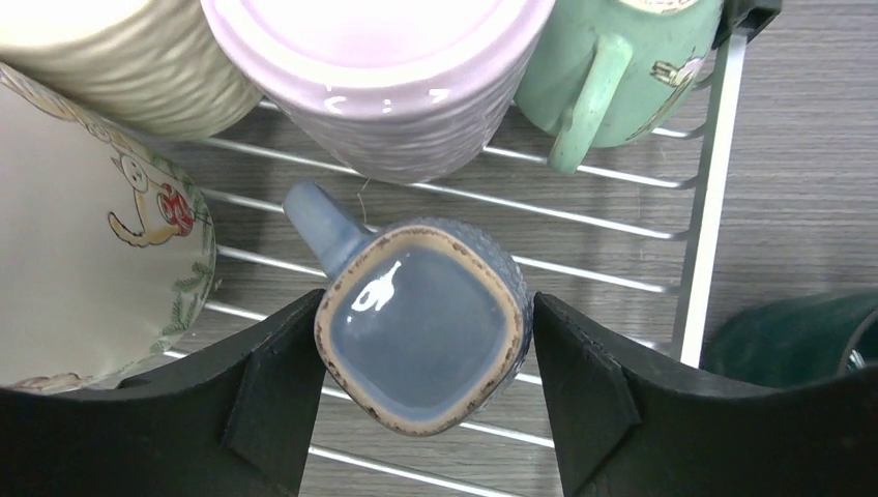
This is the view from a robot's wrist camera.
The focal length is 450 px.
Say how far the tool tip is from the pale green mug. Tell me briefly.
Answer:
Around 107 millimetres, I'd say.
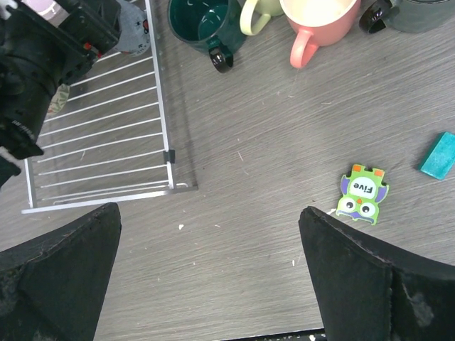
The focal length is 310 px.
Say how far the tool tip is from the dark teal mug at (202, 19). Tell me briefly.
Answer:
Around 390 millimetres, I'd say.
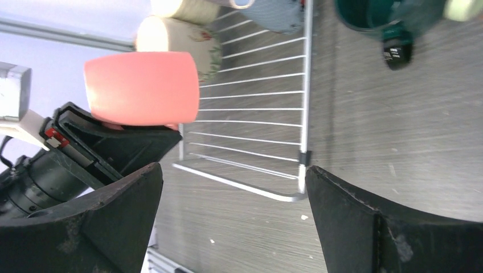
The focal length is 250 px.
Say how far the tool tip is from the dark teal mug. Tell me briefly.
Answer:
Around 207 millimetres, I'd say.
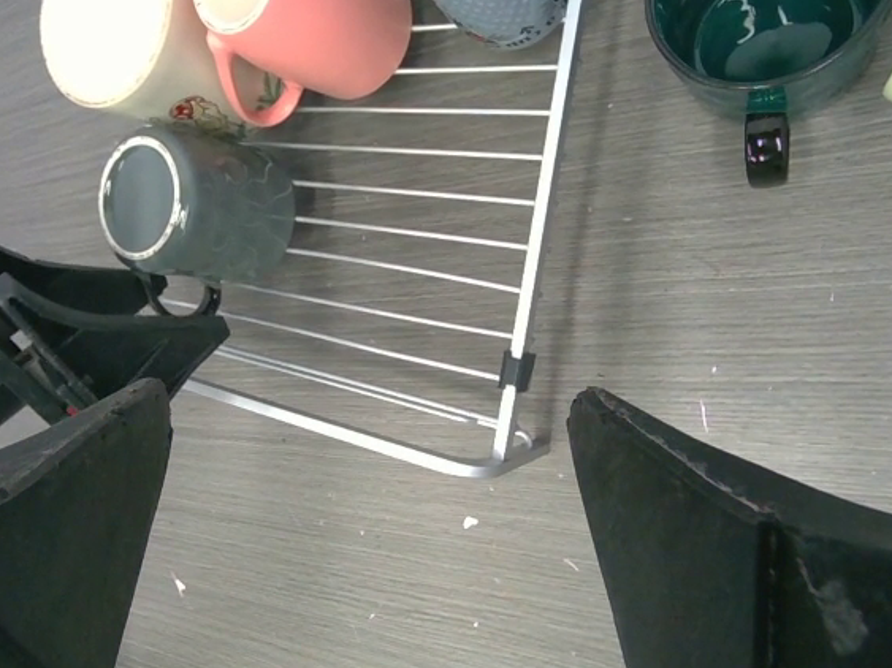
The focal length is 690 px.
Say how far the tool tip is from the dark teal mug at (769, 0). Tell me briefly.
Answer:
Around 316 millimetres, I'd say.
